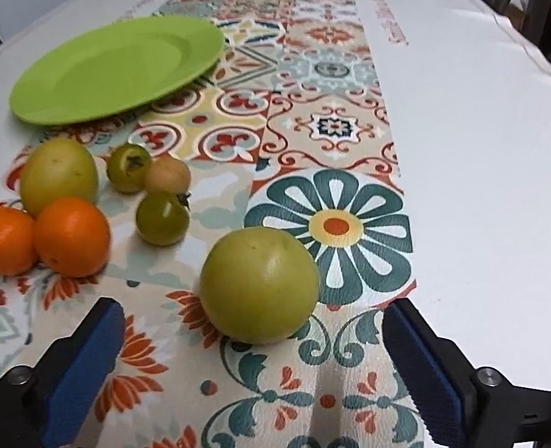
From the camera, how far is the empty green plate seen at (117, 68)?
The empty green plate seen at (117, 68) lies at roughly 30.9 cm from the camera.
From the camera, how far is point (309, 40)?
Point (309, 40) lies at roughly 35.1 cm from the camera.
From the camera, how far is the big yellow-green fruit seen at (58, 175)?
The big yellow-green fruit seen at (58, 175) lies at roughly 16.4 cm from the camera.
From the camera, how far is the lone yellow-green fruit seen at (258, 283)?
The lone yellow-green fruit seen at (258, 283) lies at roughly 12.9 cm from the camera.
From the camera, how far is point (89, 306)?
Point (89, 306) lies at roughly 16.1 cm from the camera.
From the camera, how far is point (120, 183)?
Point (120, 183) lies at roughly 19.5 cm from the camera.
